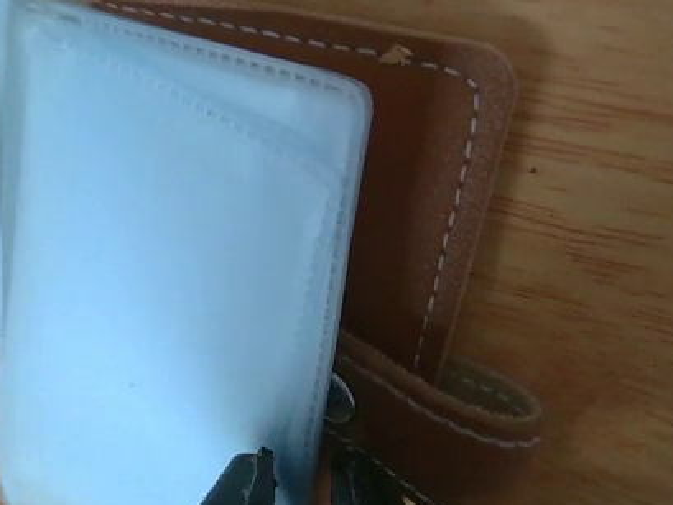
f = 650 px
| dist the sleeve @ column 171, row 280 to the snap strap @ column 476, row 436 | 5 centimetres |
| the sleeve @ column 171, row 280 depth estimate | 9 centimetres |
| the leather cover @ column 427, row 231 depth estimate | 8 centimetres |
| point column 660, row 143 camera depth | 7 centimetres |
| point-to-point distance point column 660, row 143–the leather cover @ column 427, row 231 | 3 centimetres |
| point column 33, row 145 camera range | 9 centimetres |
